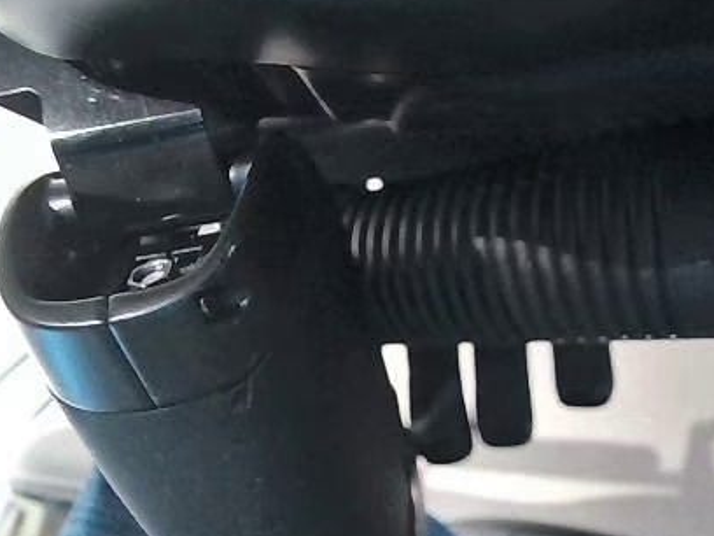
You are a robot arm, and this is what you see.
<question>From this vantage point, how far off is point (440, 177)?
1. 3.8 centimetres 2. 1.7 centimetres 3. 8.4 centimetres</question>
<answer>3</answer>
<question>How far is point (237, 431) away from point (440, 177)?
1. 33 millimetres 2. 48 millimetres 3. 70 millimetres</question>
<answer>2</answer>
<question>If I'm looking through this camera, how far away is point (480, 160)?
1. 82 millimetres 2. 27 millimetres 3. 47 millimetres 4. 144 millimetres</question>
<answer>1</answer>
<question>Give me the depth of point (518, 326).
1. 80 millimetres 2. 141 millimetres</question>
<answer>1</answer>
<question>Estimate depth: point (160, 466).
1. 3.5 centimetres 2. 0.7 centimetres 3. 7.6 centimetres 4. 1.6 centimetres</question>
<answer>3</answer>
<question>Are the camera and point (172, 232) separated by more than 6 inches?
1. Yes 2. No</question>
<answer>2</answer>
